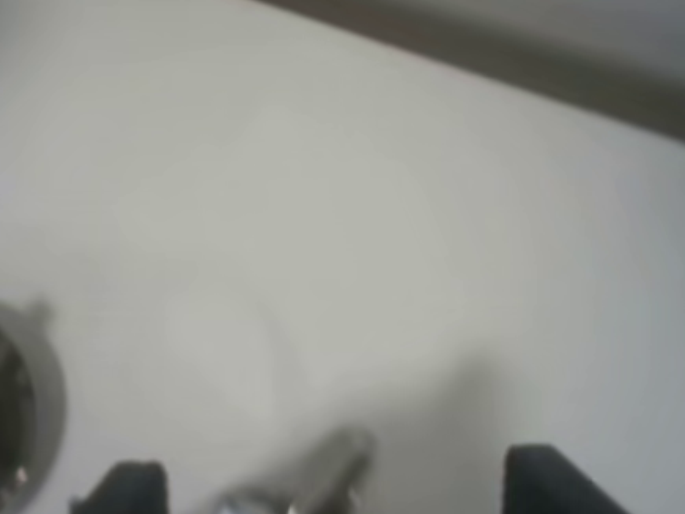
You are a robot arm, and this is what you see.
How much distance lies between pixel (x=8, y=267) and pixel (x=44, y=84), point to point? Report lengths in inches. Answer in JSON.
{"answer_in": 3.1}
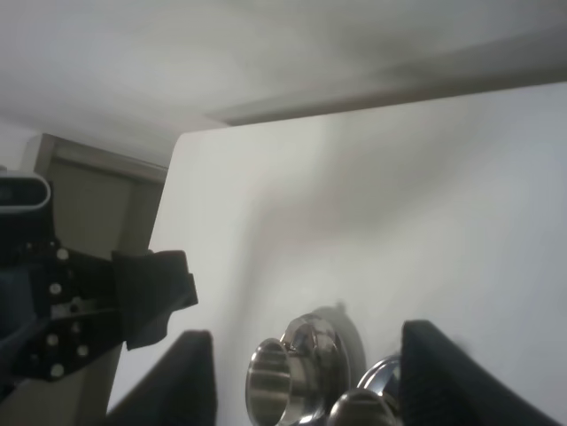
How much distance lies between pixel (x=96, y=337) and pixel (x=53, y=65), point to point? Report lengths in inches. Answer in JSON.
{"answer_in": 19.3}
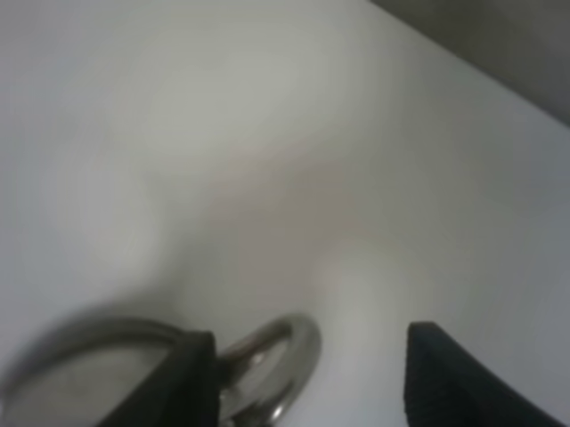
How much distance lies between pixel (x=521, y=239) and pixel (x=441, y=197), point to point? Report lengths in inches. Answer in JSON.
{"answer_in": 1.9}
